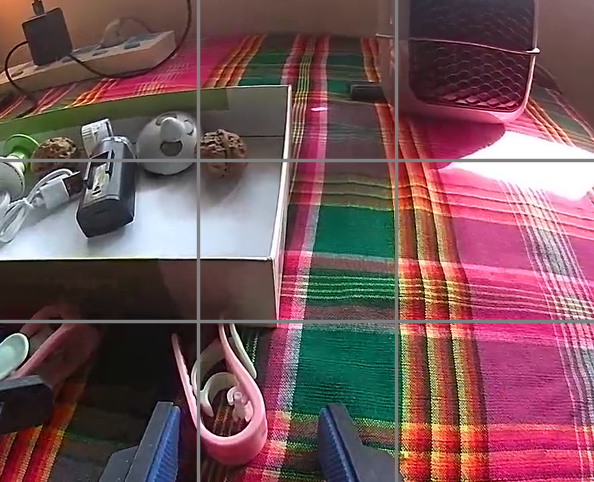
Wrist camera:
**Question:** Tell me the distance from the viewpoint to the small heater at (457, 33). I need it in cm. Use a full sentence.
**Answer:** The small heater at (457, 33) has a depth from the camera of 23.8 cm.

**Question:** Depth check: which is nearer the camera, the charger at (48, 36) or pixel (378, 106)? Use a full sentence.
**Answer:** Between the charger at (48, 36) and pixel (378, 106), the one closer to the camera is pixel (378, 106).

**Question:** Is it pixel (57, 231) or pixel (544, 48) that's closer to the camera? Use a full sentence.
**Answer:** In the depth comparison of pixel (57, 231) and pixel (544, 48), the closer one is pixel (57, 231).

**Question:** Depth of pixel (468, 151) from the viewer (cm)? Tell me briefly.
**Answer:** The range from the camera to pixel (468, 151) is 25.9 cm.

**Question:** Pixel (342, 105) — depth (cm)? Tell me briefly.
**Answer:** Pixel (342, 105) lies at roughly 30.7 cm from the camera.

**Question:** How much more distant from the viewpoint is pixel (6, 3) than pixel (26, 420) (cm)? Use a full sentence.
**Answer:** The difference in camera distance, pixel (6, 3) minus pixel (26, 420), is 34.6 cm.

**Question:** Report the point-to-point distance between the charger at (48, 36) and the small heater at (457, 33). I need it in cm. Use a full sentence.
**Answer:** The small heater at (457, 33) lies at a distance from the charger at (48, 36) of about 43.5 cm.

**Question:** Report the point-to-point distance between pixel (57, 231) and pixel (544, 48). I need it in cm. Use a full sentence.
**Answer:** The vector from pixel (57, 231) to pixel (544, 48) has a length of 56.0 cm.

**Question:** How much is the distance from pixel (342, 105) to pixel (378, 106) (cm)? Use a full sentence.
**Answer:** The segment joining pixel (342, 105) and pixel (378, 106) has a length of 2.8 cm.

